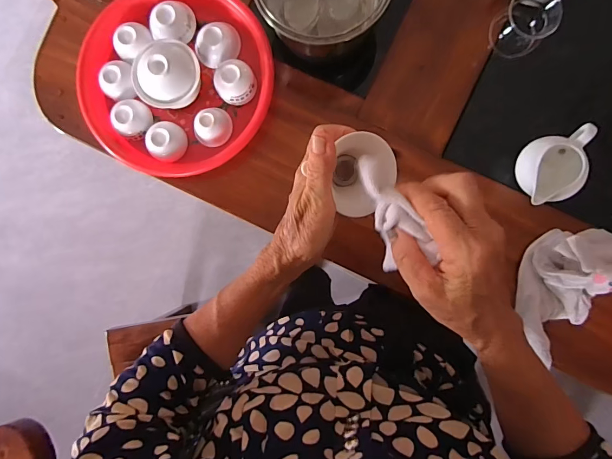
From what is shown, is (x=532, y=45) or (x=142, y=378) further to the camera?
(x=532, y=45)

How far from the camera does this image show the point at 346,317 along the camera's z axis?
1.360 feet

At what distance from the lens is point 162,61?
46.3 centimetres

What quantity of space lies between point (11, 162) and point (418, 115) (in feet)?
4.76

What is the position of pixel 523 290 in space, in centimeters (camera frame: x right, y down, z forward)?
(27.7, 7.8, 48.5)

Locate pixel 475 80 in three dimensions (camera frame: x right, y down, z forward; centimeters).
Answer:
(22.6, -19.9, 50.9)

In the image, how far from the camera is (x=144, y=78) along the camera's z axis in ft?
1.56

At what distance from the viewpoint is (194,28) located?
513mm

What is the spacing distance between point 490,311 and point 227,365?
0.731 feet

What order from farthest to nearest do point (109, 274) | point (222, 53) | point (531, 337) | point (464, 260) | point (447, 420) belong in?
point (109, 274), point (222, 53), point (531, 337), point (447, 420), point (464, 260)

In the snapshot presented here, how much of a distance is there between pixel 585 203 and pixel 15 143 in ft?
5.50

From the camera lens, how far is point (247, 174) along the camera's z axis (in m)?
0.52

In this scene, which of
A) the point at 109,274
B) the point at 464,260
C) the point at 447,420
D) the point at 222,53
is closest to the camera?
the point at 464,260

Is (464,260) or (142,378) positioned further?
(142,378)

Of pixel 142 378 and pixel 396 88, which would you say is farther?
pixel 396 88

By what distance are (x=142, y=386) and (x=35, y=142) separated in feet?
4.63

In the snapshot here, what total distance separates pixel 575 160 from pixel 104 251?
1.34 meters

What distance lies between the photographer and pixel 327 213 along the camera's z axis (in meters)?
0.29

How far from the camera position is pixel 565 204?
1.624ft

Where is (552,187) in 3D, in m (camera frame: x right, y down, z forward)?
(0.306, -0.053, 0.474)

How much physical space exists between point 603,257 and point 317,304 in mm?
649

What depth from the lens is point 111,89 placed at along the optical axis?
51.6cm

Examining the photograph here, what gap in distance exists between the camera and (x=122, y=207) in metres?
1.31
